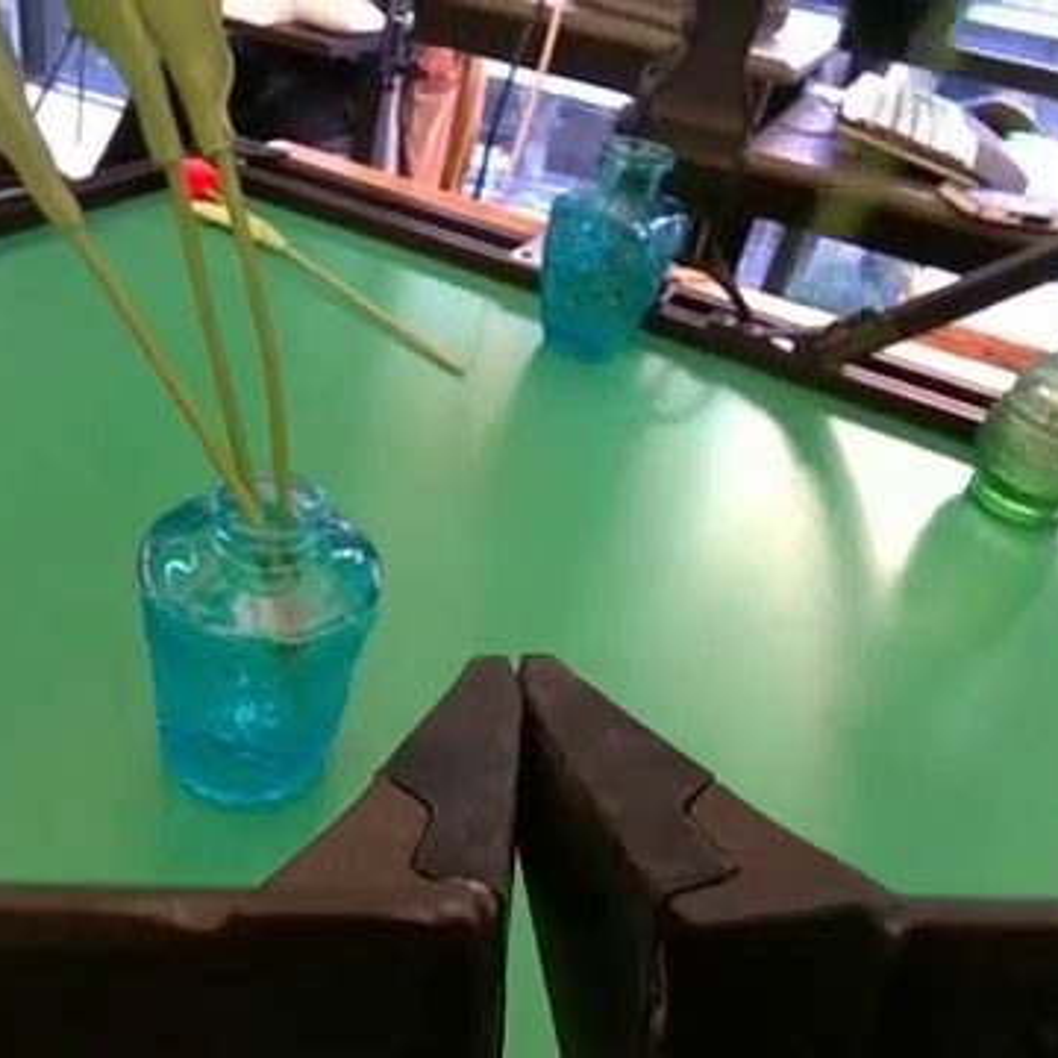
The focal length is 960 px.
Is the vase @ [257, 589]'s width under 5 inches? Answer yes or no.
Yes.
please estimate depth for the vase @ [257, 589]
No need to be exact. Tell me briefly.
That's 10 inches.
